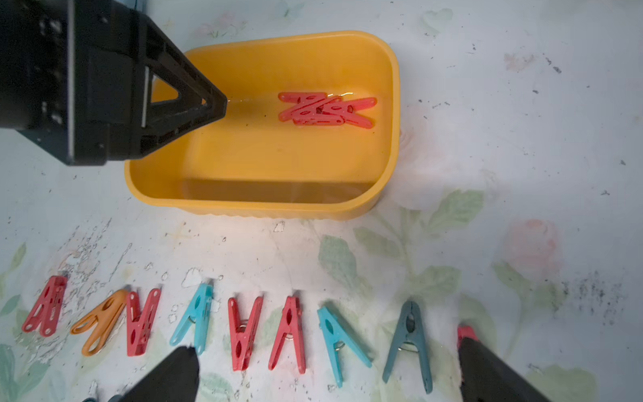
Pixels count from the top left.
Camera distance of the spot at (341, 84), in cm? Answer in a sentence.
The camera sees the spot at (341, 84) at a depth of 30.2 cm.
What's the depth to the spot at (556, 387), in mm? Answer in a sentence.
Seen from the camera, the spot at (556, 387) lies at a depth of 194 mm.
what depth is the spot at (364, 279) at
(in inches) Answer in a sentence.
The estimated depth of the spot at (364, 279) from the camera is 9.6 in.
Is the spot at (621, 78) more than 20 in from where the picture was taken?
No
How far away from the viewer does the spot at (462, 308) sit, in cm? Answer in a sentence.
The spot at (462, 308) is at a depth of 22.2 cm.
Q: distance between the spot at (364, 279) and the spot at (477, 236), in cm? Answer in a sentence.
The 3D distance between the spot at (364, 279) and the spot at (477, 236) comes to 10.4 cm.
